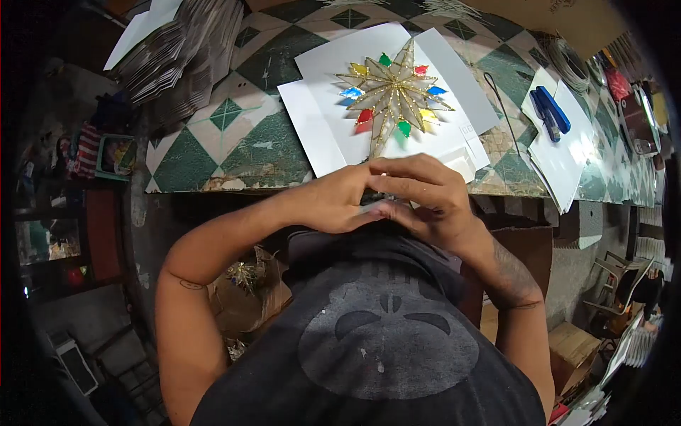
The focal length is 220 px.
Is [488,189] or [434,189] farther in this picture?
[488,189]

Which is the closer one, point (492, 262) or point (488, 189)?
point (492, 262)

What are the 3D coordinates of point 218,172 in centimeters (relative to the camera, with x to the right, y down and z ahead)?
(-25.0, -6.9, 37.2)

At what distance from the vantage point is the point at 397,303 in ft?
0.962

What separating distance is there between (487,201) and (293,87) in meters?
1.121

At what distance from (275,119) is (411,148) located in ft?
0.798

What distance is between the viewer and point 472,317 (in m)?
0.492

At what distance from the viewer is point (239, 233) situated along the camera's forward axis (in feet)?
0.801

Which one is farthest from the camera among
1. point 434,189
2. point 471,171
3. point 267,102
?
point 267,102

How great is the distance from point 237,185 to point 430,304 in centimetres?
38.9

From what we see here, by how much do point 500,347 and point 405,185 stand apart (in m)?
0.308

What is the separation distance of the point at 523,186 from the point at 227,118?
0.599m

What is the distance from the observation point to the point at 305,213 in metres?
0.242

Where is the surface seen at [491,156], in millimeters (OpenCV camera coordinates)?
(260, -92, 321)

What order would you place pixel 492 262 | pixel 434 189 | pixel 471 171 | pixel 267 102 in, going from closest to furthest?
pixel 434 189, pixel 492 262, pixel 471 171, pixel 267 102

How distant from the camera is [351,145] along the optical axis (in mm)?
345

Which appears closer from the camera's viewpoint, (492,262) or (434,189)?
(434,189)

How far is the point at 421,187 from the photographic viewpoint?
20.3 cm

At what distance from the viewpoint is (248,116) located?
364 millimetres

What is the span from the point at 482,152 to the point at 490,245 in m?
0.171

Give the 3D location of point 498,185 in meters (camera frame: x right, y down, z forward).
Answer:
(0.275, -0.041, 0.323)

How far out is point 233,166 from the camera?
1.205 feet

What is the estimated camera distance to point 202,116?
14.94 inches
